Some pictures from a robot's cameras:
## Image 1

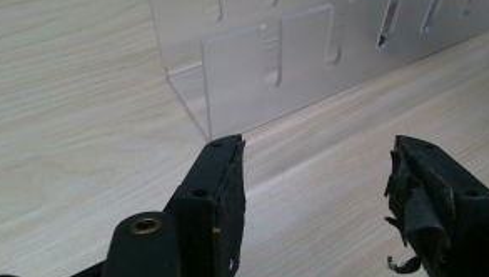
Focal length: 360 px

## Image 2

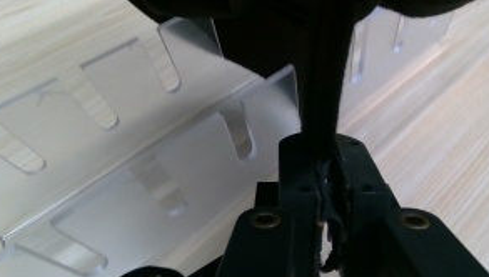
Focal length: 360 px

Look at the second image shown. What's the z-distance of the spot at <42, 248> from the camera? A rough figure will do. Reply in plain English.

That's 10 centimetres.

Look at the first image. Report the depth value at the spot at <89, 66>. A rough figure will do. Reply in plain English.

24 centimetres or so.

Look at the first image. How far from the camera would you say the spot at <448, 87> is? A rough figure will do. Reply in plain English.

Depth: 24 centimetres.

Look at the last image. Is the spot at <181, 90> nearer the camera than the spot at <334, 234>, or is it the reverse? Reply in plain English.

The spot at <334, 234>, by the look of it.

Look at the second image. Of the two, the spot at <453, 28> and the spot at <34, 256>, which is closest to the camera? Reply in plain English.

The spot at <34, 256>.

